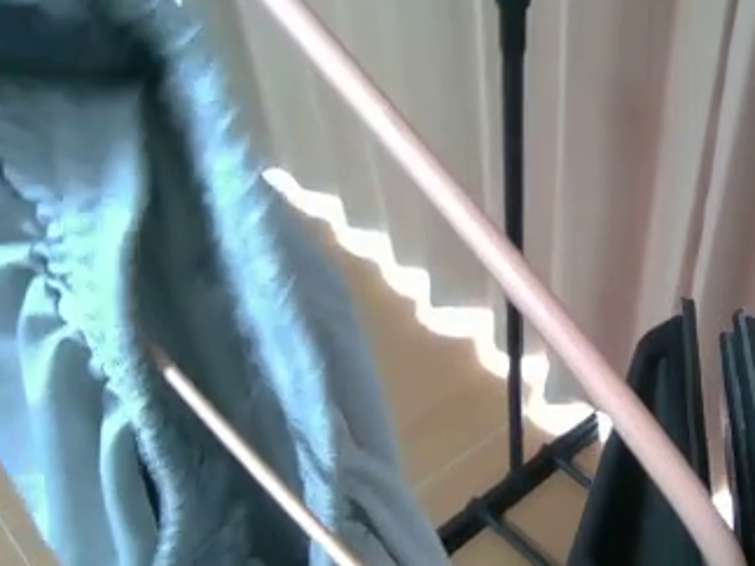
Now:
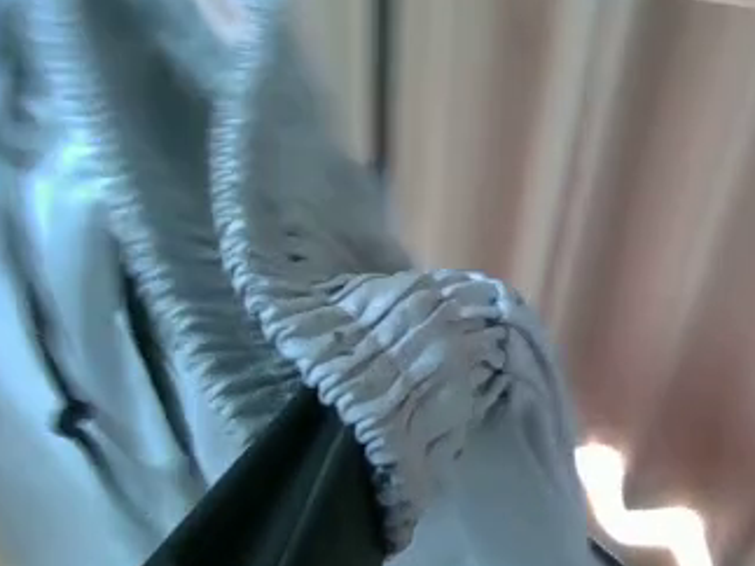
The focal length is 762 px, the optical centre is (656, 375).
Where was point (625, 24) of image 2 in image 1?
[735, 114]
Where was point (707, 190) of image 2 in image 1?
out of view
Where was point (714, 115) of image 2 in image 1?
out of view
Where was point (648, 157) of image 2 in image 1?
out of view
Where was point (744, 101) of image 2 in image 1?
out of view
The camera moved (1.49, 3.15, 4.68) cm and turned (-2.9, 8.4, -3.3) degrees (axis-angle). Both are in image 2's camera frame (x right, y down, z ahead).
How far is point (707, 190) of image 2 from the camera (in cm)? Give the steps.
In image 1: out of view, so can't triangulate
Depth: about 82.2 cm
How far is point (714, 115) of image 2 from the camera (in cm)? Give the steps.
In image 1: out of view, so can't triangulate
Depth: about 76.3 cm
